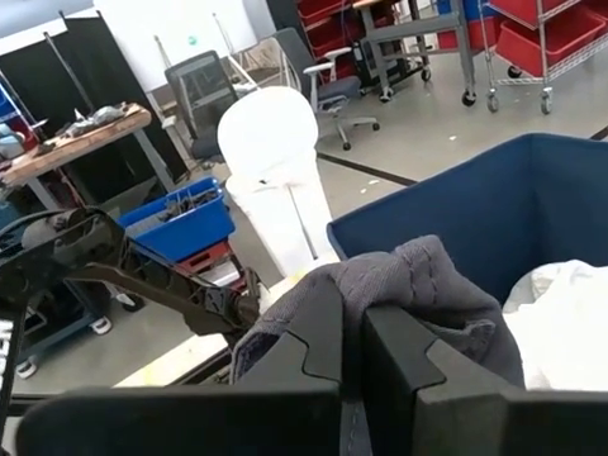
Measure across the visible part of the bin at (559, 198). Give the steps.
Real size ≈ 16.6 cm
Opposite edges: (520, 276), (525, 135)
Size in the image = √((525 - 520)² + (276 - 135)²) = 141 px
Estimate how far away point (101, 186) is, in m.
3.422
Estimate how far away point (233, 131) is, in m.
1.623
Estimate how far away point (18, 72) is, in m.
3.463
